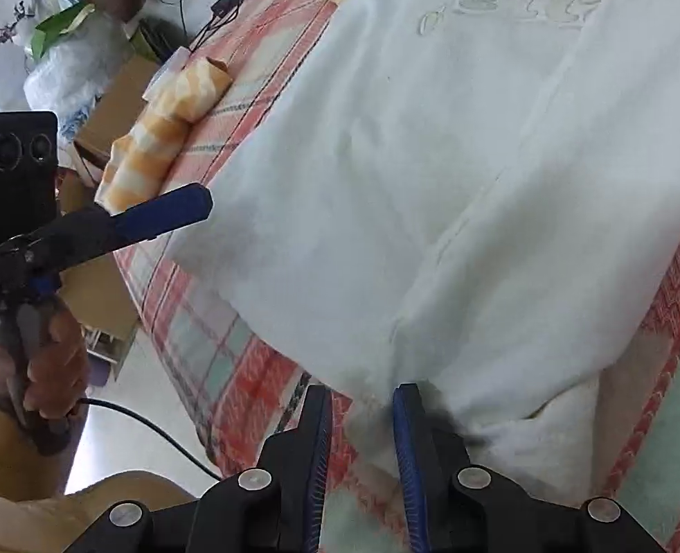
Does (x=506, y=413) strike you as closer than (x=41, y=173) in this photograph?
Yes

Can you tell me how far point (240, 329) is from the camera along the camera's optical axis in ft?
0.712

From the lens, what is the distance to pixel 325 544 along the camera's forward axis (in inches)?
4.98

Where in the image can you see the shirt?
(464,190)

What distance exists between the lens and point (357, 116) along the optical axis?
0.211m

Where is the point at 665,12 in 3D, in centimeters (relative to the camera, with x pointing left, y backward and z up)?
(-12.4, -10.5, 10.4)

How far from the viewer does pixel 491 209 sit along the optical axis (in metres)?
0.116

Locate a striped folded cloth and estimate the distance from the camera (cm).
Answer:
(159, 134), 45.0 cm

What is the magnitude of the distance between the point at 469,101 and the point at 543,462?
0.141 meters

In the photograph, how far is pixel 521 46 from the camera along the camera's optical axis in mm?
155

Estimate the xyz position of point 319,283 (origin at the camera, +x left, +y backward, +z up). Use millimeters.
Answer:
(8, -178, -3)

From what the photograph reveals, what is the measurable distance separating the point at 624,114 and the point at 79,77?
1453 millimetres

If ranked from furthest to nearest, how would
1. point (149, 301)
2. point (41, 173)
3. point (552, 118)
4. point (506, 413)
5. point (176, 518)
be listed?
point (149, 301) > point (41, 173) > point (552, 118) > point (506, 413) > point (176, 518)

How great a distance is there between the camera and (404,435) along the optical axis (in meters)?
0.094

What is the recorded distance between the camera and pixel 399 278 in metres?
0.152

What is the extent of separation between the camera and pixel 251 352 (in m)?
0.202

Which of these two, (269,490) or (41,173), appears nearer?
(269,490)

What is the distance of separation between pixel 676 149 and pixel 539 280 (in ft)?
0.200

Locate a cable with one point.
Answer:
(215, 3)

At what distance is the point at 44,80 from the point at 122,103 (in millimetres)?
336
